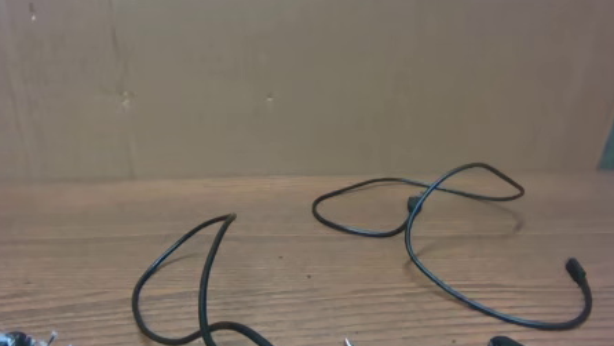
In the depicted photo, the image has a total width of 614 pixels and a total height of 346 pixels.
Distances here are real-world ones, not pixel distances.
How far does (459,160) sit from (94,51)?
0.516 m

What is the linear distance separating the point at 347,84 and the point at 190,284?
0.336m

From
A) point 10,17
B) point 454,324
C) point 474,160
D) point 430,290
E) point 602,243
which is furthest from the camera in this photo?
point 474,160

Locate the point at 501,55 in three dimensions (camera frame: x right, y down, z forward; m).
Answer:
(0.249, -0.150, 0.606)

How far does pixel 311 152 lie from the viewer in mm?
632

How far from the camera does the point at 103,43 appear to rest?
55.2cm

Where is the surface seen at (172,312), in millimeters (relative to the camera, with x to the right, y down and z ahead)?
(-115, 119, 367)

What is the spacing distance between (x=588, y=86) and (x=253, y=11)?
45.4 cm

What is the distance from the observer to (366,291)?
15.88 inches

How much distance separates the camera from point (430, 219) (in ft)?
1.739

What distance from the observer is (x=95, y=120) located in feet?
1.924

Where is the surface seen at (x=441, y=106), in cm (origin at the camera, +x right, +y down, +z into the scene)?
(17.9, -8.8, 62.4)

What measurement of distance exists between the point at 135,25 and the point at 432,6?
369 mm

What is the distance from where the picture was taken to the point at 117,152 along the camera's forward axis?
60.5cm

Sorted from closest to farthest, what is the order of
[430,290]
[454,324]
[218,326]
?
[218,326] < [454,324] < [430,290]

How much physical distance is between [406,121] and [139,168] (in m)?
0.378

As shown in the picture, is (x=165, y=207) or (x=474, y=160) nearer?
(x=165, y=207)

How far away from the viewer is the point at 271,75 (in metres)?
0.587

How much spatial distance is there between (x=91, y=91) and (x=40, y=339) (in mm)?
349

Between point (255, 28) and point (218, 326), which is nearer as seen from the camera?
point (218, 326)

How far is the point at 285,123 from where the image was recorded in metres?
0.613

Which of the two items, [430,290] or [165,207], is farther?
[165,207]

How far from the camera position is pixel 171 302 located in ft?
1.241
